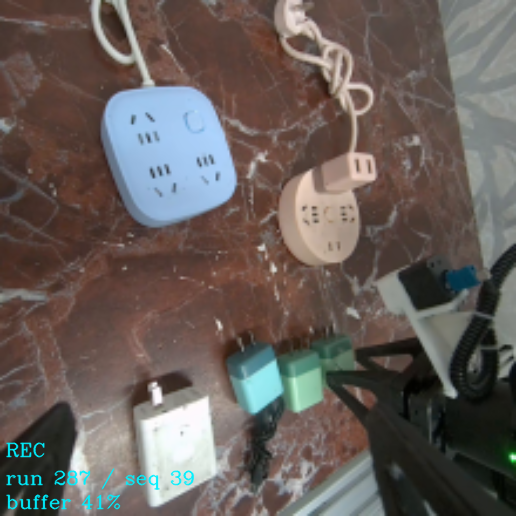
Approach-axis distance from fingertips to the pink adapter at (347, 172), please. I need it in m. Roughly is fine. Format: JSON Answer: {"result_m": 0.21}
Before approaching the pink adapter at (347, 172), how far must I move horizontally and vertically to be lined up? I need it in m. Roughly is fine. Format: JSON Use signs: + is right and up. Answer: {"right_m": 0.12, "up_m": 0.03}
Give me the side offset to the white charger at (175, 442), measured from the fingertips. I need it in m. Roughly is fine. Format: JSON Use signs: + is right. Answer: {"right_m": -0.03}
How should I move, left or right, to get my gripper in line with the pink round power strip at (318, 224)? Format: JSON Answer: {"result": "right"}
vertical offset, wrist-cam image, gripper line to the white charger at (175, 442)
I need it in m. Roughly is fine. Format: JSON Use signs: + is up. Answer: {"up_m": -0.12}
